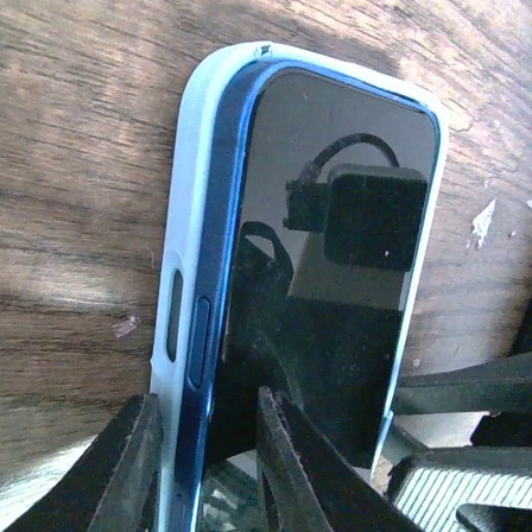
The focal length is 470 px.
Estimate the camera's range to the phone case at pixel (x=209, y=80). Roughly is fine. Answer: 8 centimeters
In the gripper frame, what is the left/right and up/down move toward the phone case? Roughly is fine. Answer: right 0 centimeters, then up 6 centimeters
